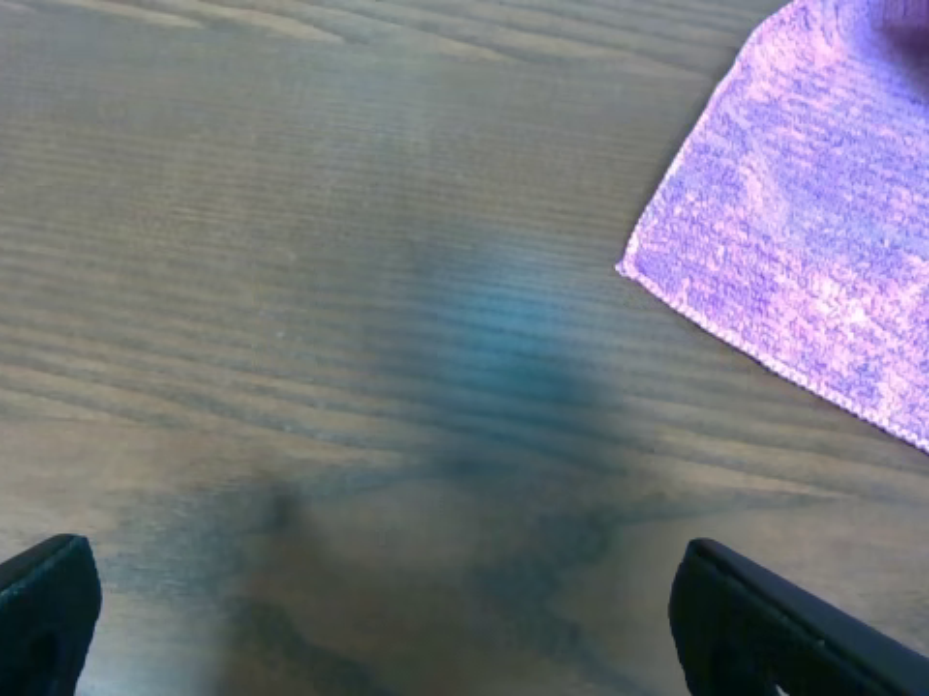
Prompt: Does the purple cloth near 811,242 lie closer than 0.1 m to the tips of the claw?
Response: no

